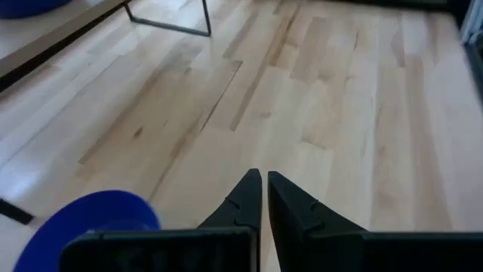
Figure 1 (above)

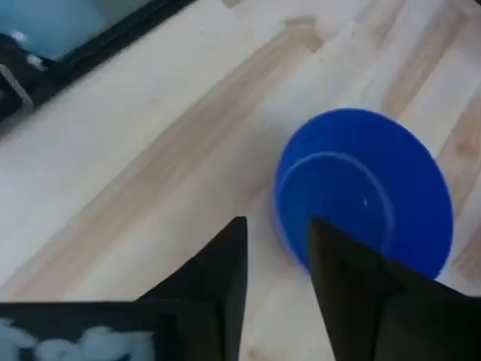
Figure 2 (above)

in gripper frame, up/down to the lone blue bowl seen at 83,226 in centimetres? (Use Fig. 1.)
10.8cm down
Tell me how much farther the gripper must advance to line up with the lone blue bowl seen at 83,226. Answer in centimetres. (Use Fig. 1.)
around 9.9cm
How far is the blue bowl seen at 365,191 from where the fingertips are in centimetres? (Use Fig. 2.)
around 15.6cm
